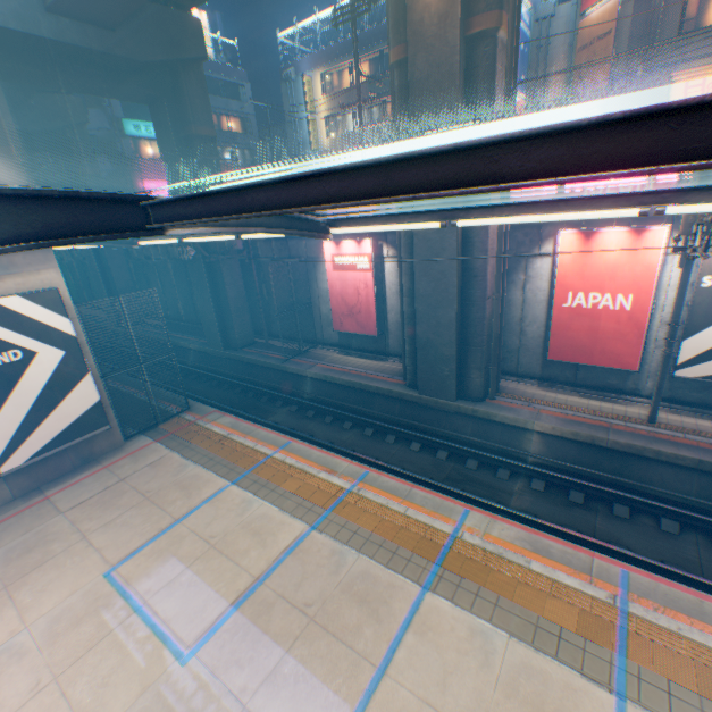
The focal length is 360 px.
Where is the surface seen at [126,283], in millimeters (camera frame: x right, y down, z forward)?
(-17745, -5628, 28205)

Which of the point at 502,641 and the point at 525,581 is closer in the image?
the point at 502,641

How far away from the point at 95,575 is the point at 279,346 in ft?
46.5

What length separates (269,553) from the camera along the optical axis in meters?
7.91

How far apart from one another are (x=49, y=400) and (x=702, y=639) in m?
14.9

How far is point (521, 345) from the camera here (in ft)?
45.6

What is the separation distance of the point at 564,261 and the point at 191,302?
2395cm

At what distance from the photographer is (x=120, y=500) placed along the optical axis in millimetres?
9937

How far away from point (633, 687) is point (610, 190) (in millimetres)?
12058

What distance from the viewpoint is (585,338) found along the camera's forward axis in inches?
471

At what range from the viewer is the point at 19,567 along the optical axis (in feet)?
26.8

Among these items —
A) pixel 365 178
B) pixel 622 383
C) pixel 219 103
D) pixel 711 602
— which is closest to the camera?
pixel 365 178

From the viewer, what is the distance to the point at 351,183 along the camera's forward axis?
2.49 meters

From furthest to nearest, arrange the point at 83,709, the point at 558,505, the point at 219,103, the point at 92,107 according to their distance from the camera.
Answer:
the point at 219,103, the point at 92,107, the point at 558,505, the point at 83,709

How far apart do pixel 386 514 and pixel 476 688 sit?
11.9 feet

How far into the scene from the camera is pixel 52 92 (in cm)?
2255

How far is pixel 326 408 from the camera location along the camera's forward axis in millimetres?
15581

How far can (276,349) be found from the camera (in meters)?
20.6

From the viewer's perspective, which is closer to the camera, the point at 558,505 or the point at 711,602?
the point at 711,602

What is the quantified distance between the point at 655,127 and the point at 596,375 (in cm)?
1340

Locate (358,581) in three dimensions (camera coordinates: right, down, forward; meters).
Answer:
(0.05, 4.42, 7.12)

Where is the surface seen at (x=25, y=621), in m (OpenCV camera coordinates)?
(-6.31, 5.08, 6.98)

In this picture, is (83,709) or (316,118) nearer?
(83,709)
